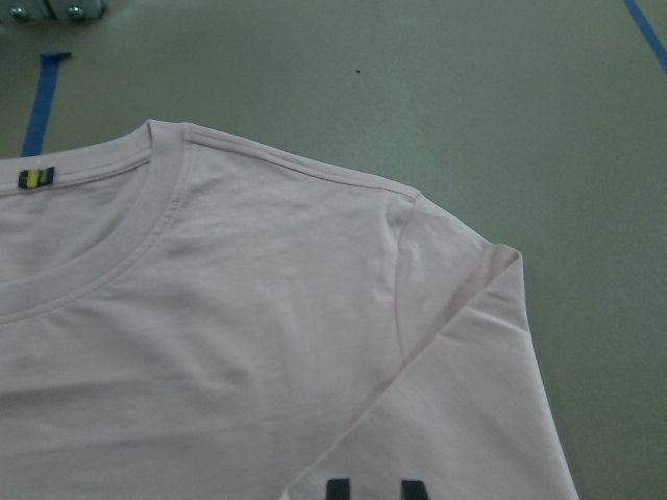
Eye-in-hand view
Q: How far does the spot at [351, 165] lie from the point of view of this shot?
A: The camera is 27.1 cm from the spot at [351, 165].
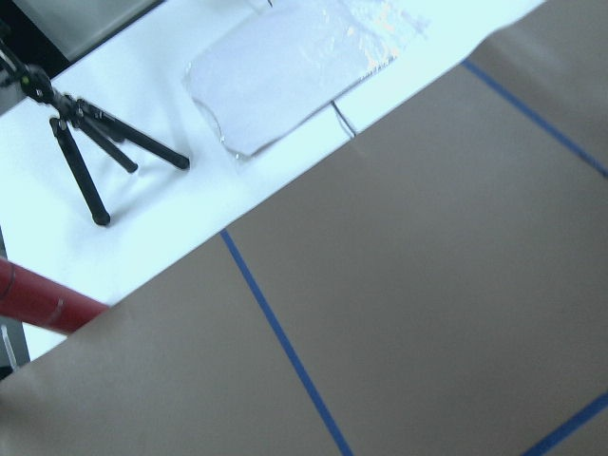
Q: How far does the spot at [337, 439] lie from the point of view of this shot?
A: The camera is 40.4 cm from the spot at [337, 439].
